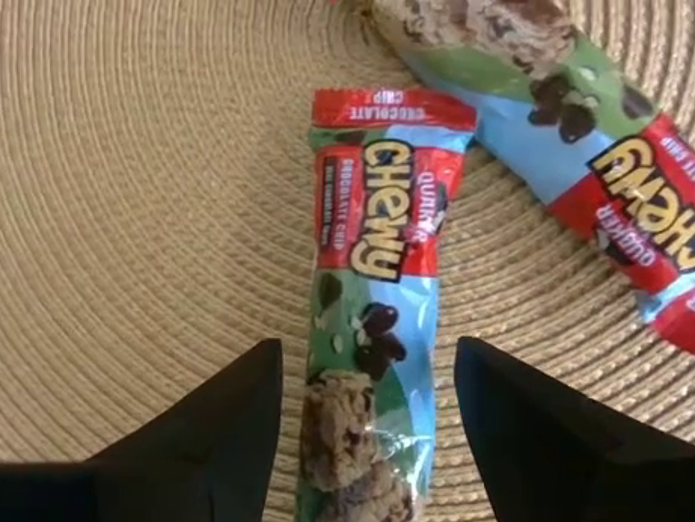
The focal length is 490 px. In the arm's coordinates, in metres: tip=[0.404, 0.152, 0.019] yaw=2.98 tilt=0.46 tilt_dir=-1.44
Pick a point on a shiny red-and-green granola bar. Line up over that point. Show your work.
Shiny red-and-green granola bar: pixel (370, 326)
Spot straight below the gripper: (369, 354)
Offset right in the image ≈ 0.000 m
Offset up in the image ≈ 0.006 m
Image right, in the arm's axes = (cos(yaw), sin(yaw)) = (cos(2.98), sin(2.98)) = (-0.987, 0.161)
Image up, in the arm's axes = (-sin(yaw), cos(yaw)) = (-0.161, -0.987)
Move = offset right · image right + offset up · image up = 0.000 · (-0.987, 0.161) + 0.006 · (-0.161, -0.987) = (-0.001, -0.006) m
Goal = tip + move = (0.404, 0.152) + (-0.001, -0.006) = (0.403, 0.146) m
Length of the move = √((-0.001)² + (-0.006)²) = 0.006 m
Lined up to begin with (within 0.02 m)? 0.006 < 0.02, so yes
